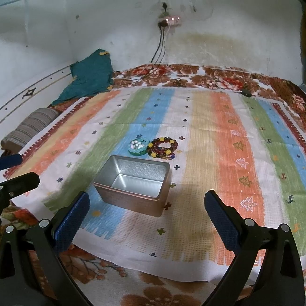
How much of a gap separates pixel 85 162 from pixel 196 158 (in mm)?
329

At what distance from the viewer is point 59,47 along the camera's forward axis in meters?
0.874

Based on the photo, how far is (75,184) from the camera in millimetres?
352

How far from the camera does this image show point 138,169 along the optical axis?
13.41 inches

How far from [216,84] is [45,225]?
0.964m

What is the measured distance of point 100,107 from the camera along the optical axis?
2.305 feet

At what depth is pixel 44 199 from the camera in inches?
11.75

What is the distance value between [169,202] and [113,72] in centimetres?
115.9

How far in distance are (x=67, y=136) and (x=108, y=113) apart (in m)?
0.215

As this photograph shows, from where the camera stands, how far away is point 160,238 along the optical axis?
230mm

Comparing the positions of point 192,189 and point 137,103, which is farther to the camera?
point 137,103

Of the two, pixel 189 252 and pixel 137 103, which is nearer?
pixel 189 252

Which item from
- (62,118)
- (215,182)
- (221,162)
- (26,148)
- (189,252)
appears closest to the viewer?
(189,252)

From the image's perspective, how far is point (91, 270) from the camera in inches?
6.08

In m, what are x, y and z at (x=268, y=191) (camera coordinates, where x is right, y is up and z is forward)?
(0.293, -0.096, 0.268)

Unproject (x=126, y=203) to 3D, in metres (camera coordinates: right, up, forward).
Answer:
(-0.054, -0.103, 0.276)

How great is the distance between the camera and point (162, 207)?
0.266 meters
